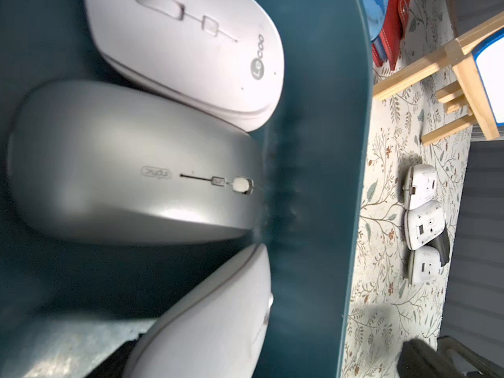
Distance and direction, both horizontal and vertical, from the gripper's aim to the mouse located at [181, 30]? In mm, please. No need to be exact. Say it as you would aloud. left by thirty-three millimetres / up by ninety-six millimetres
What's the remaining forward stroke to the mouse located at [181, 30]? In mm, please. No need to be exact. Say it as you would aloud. fifty-five millimetres
